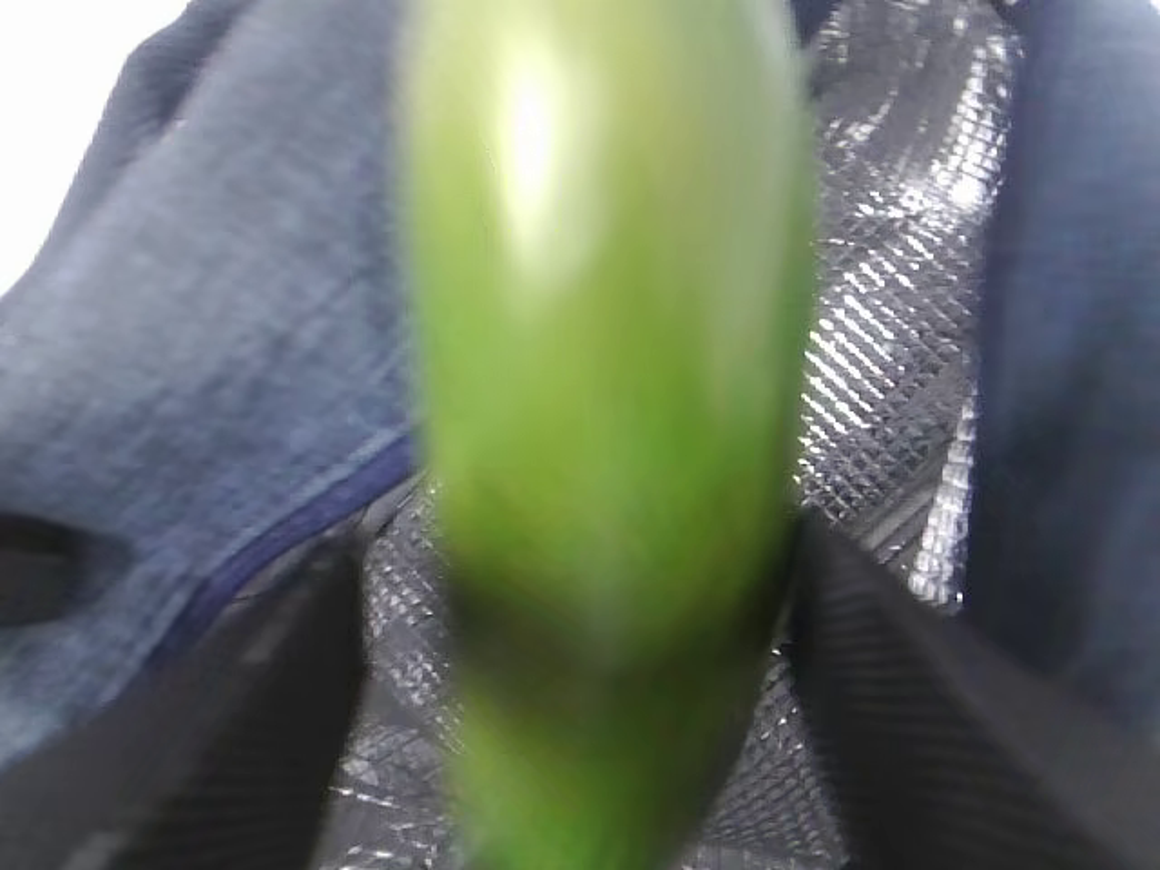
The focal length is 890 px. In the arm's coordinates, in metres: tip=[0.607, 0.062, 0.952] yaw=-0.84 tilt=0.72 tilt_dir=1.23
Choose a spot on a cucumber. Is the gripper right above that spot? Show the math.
Cucumber: pixel (608, 417)
Going straight down, the gripper lands at: (575, 588)
Offset right in the image ≈ 0.018 m
Offset up in the image ≈ 0.016 m
Image right, in the arm's axes = (cos(yaw), sin(yaw)) = (cos(-0.84), sin(-0.84)) = (0.667, -0.745)
Image up, in the arm's axes = (-sin(yaw), cos(yaw)) = (0.745, 0.667)
Move = offset right × image right + offset up × image up = 0.018 × (0.667, -0.745) + 0.016 × (0.745, 0.667) = (0.024, -0.003) m
New position = tip + move = (0.607, 0.062) + (0.024, -0.003) = (0.631, 0.059) m
Length of the move = √(0.024² + (-0.003)²) = 0.024 m
Lined up (within 0.02 m)? 0.024 ≥ 0.02, so no
